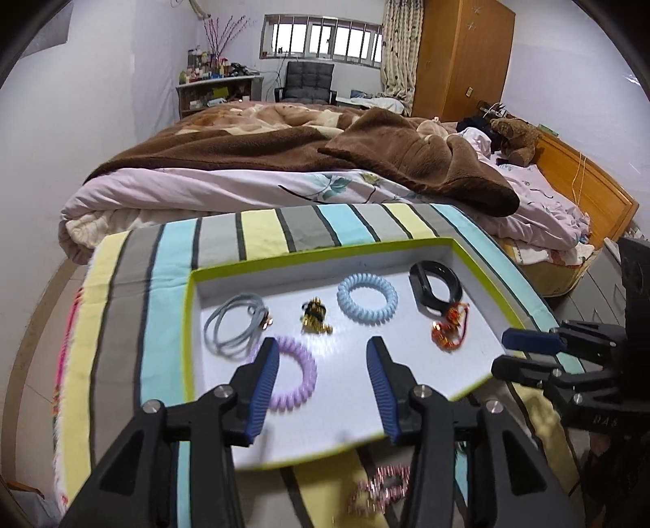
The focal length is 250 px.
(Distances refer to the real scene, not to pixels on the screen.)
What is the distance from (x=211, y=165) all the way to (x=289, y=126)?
54.0cm

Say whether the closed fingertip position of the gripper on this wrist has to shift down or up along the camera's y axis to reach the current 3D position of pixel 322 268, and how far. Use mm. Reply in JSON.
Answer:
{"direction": "up", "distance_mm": 45}

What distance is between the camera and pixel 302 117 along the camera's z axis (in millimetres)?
874

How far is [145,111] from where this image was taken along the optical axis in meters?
1.145

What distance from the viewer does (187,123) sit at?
68.3 centimetres

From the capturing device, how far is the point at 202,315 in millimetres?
192

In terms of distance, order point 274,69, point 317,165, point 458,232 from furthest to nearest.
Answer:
point 274,69 → point 317,165 → point 458,232

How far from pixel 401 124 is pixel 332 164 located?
1.061ft

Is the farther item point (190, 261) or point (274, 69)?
point (274, 69)

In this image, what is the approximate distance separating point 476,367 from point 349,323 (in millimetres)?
126

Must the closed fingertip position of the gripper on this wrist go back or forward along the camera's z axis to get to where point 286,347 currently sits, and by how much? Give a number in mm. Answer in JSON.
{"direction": "forward", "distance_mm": 47}

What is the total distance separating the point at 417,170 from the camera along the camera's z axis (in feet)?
1.768

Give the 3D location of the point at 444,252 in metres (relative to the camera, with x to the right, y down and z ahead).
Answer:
(0.145, -0.031, 0.269)

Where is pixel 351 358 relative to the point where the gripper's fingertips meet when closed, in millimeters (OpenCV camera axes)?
(23, 25, 53)

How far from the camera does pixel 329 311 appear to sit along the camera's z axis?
0.211m

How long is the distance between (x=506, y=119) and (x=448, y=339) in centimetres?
150.6

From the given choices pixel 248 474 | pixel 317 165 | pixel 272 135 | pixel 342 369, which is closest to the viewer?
pixel 248 474

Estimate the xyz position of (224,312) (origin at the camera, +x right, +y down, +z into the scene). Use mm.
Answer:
(-81, 27, 197)

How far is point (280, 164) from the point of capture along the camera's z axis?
1.834 feet

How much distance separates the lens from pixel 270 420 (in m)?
0.144

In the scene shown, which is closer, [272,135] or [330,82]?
[272,135]

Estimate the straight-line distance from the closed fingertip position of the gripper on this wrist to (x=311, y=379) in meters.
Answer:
0.049

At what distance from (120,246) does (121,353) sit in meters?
0.154

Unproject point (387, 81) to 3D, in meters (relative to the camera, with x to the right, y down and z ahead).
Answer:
(0.634, -1.889, 1.768)

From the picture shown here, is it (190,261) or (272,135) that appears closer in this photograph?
(190,261)

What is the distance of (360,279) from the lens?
0.763ft

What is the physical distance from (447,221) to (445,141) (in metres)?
0.380
